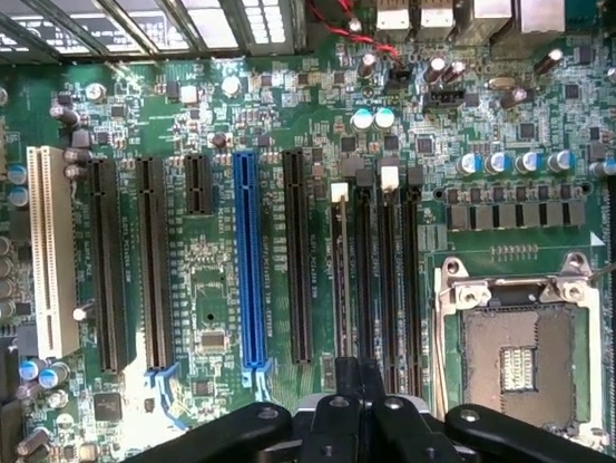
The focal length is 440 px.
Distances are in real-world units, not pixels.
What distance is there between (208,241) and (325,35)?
4.06 inches

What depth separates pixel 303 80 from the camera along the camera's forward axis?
7.53 inches

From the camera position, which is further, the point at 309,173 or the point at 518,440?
the point at 309,173

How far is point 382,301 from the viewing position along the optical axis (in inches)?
7.49

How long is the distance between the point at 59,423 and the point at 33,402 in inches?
0.57

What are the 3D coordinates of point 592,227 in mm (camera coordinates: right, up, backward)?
(127, 2, -191)

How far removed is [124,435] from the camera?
19.4cm

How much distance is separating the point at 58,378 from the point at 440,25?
216mm

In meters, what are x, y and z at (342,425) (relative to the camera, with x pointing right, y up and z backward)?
(0.008, -0.043, -0.095)

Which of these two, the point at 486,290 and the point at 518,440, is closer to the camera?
the point at 518,440

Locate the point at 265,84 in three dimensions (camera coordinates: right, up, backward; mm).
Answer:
(-18, 64, -191)

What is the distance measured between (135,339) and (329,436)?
13.1cm

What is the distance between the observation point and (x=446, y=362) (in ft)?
0.626

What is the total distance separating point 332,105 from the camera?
7.54 inches

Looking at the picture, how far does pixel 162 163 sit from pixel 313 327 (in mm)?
97

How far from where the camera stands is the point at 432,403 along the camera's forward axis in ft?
0.624

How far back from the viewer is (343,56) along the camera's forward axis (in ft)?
0.627

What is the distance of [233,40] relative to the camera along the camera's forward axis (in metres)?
0.179

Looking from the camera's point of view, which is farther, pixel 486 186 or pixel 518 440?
pixel 486 186

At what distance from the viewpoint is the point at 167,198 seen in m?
0.194

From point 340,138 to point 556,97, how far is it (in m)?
0.098
